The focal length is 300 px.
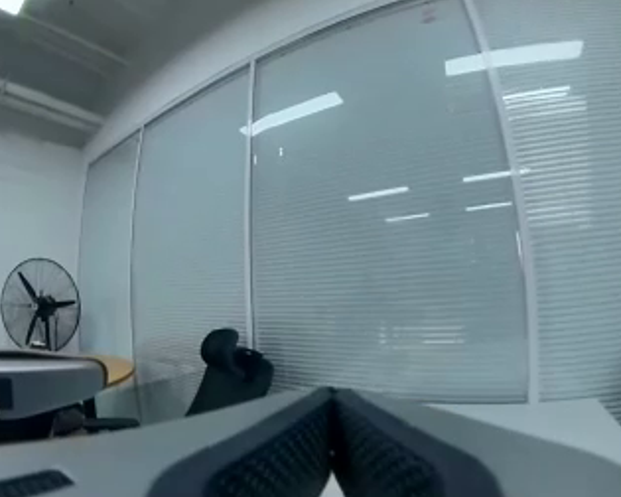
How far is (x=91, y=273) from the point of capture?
2269mm

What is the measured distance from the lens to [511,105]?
2.724 ft

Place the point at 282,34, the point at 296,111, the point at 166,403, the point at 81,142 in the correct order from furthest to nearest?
the point at 81,142
the point at 166,403
the point at 282,34
the point at 296,111

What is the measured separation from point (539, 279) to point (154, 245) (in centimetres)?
194.6

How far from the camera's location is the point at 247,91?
147.0cm

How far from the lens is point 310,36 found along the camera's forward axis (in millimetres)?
1295

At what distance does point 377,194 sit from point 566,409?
3.068 feet

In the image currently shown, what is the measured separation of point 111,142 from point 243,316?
2.124 m

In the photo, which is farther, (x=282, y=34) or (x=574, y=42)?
(x=282, y=34)

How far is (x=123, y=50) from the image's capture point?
248.1 centimetres

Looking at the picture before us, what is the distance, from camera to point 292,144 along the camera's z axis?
4.191 ft

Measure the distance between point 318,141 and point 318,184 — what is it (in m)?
0.195

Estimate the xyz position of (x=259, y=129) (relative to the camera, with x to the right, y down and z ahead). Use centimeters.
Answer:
(-25.7, -58.2, 139.4)

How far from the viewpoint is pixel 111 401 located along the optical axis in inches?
78.65

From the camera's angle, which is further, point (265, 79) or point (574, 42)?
point (265, 79)

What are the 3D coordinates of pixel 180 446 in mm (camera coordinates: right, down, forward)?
(-34, 51, 67)

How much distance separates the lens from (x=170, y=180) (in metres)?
1.731

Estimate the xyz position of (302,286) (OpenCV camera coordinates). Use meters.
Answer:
(-0.032, 0.154, 1.183)

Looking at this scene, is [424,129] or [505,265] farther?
[424,129]

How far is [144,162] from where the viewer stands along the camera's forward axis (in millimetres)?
1937

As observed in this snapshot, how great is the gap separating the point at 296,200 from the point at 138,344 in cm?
146.3

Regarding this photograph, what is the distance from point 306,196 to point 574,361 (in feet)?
3.711

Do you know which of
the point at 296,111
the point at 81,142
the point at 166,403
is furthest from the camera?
the point at 81,142
